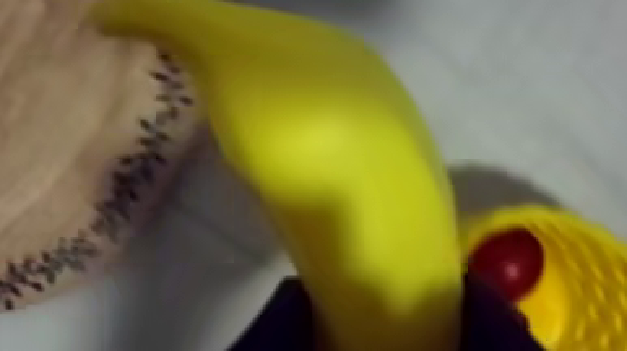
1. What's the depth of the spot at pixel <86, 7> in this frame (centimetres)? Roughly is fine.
33
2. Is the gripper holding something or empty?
Holding something
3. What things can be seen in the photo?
A banana, a round wooden board, a yellow basket, a red round object and dark gripper fingers
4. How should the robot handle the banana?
Grip it gently so it doesn't get squashed, and keep it steady while moving.
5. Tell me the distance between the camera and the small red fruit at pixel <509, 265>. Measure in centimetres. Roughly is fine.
34
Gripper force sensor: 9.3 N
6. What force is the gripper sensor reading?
9.3 N
